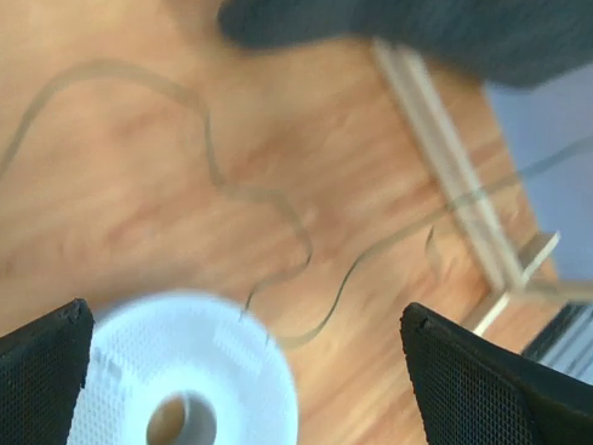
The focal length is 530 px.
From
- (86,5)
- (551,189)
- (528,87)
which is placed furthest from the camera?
(551,189)

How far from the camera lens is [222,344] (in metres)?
0.395

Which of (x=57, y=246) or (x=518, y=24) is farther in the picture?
(x=518, y=24)

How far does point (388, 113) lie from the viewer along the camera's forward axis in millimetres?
629

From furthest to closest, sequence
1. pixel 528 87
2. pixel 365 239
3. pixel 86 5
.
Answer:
pixel 528 87, pixel 365 239, pixel 86 5

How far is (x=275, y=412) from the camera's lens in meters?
0.412

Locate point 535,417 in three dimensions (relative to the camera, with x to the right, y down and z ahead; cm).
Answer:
(3.5, 2.9, 7.9)

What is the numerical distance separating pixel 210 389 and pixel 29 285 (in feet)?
0.522

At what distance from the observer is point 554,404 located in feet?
0.249

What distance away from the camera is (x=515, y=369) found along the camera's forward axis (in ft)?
0.307

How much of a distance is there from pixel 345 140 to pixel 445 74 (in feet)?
0.675

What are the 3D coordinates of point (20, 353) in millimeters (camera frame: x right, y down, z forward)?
(-53, 25, 94)

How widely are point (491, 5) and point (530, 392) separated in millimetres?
505

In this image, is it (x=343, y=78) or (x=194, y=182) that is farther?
(x=343, y=78)

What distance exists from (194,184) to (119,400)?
0.203 m

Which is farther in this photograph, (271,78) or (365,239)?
(365,239)

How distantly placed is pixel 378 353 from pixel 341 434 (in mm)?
95

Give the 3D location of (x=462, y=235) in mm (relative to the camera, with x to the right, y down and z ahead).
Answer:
(205, 17, 675)

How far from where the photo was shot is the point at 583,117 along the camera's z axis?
70.7 centimetres

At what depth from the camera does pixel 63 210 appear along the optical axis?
0.402 meters

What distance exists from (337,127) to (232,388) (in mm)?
310

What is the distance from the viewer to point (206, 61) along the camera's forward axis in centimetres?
49.7

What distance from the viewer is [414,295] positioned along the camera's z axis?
2.013ft
